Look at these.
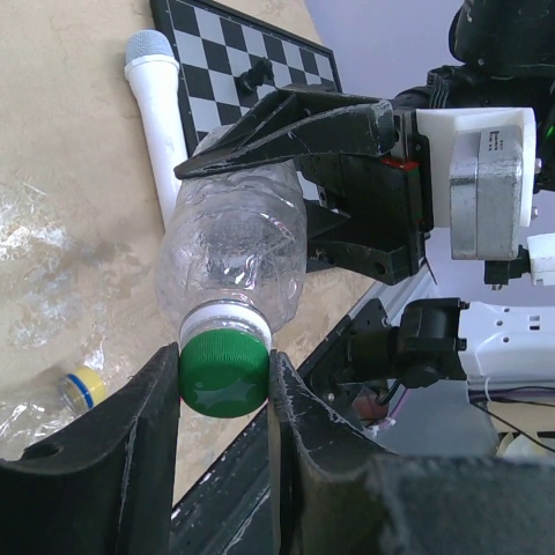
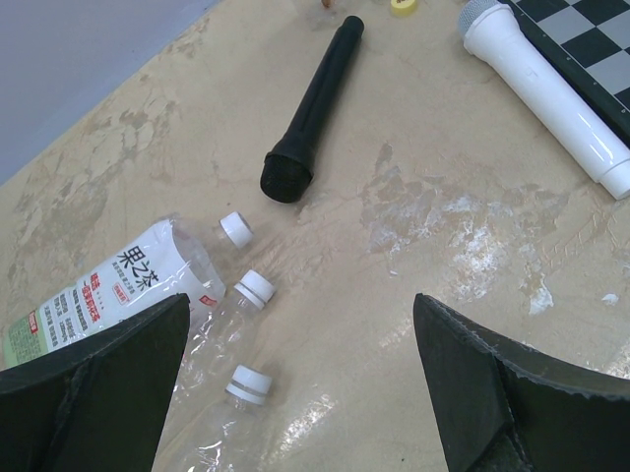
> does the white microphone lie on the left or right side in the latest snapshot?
Right.
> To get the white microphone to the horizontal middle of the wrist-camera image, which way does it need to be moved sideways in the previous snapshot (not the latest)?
Right.
